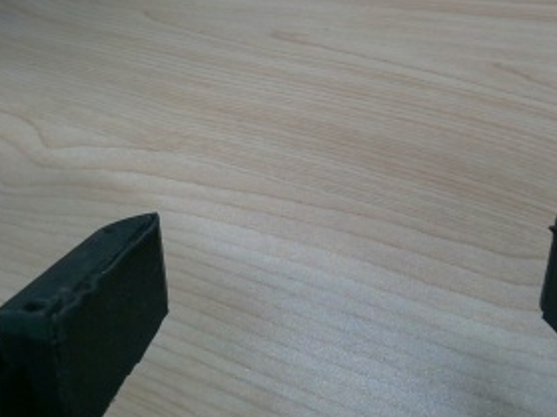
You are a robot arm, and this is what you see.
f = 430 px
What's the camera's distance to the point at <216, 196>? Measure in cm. 18.0 cm
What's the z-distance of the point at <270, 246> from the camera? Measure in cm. 16.3 cm
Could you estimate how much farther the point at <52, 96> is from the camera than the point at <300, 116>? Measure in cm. 4.1 cm
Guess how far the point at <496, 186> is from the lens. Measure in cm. 15.8 cm
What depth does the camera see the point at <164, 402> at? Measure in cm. 13.8 cm
